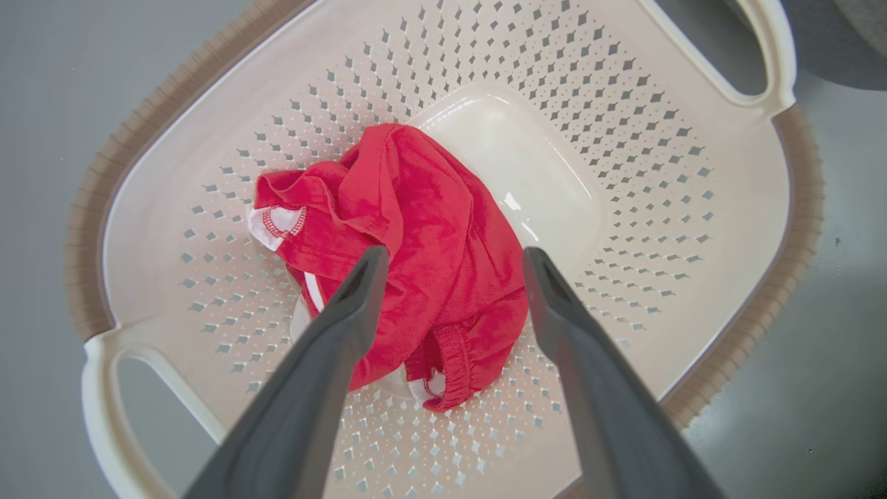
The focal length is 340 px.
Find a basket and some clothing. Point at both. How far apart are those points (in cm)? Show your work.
Basket: at (648, 168), depth: about 21.0 cm
Clothing: at (398, 198), depth: about 22.1 cm
Offset across the image: about 15.8 cm
Depth offset = 22.1 - 21.0 = 1.1 cm
Total distance = sqrt(offset across the image^2 + depth offset^2) = sqrt(15.8^2 + 1.1^2) = 15.8 cm
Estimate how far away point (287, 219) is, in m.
0.212
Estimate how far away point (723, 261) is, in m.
0.154
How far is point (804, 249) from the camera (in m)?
0.127
